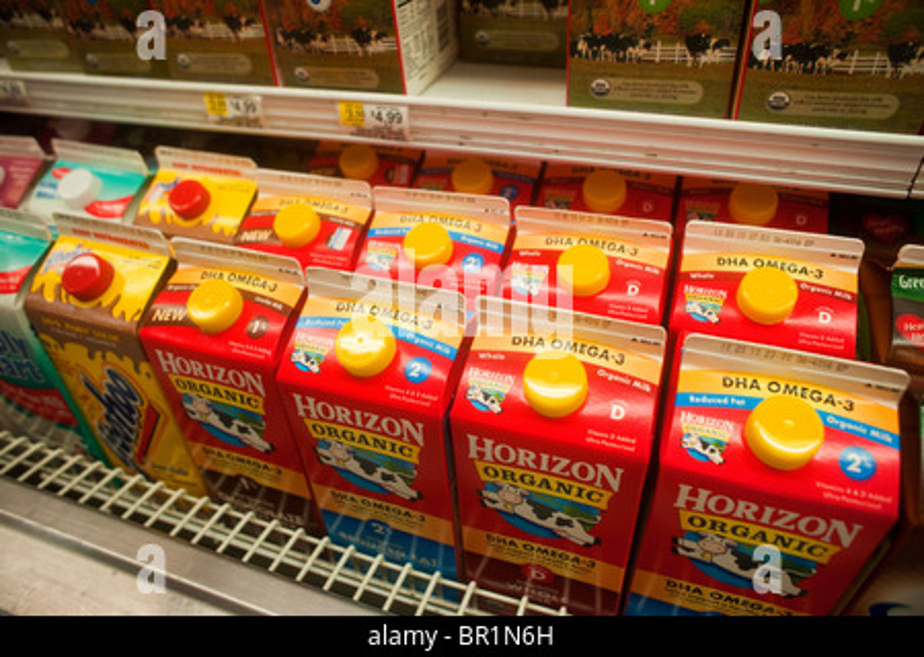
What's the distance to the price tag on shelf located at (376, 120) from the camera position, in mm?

601

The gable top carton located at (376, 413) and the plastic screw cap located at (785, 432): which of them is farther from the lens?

gable top carton

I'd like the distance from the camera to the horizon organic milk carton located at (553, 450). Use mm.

521

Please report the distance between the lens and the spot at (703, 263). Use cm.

56.9

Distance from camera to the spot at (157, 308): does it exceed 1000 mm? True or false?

false

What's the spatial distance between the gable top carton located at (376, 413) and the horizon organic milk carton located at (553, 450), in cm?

11.8

